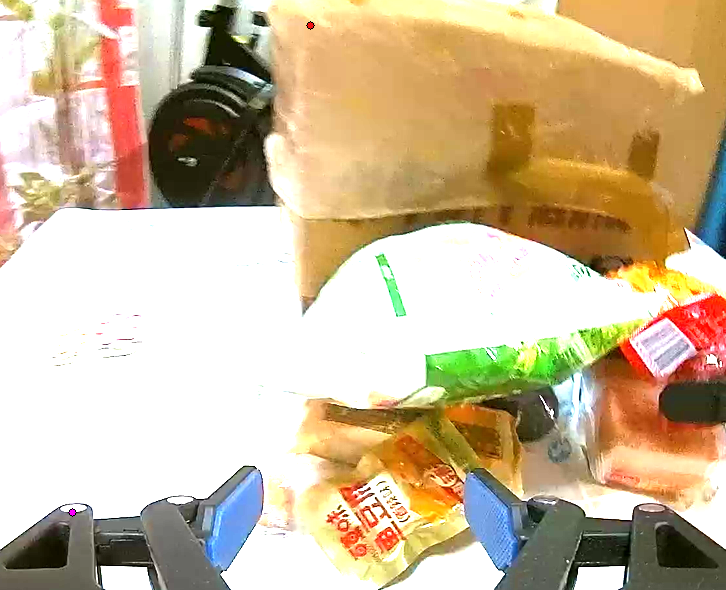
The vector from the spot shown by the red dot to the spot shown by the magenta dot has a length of 239 mm.
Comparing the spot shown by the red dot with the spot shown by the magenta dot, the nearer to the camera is the spot shown by the magenta dot.
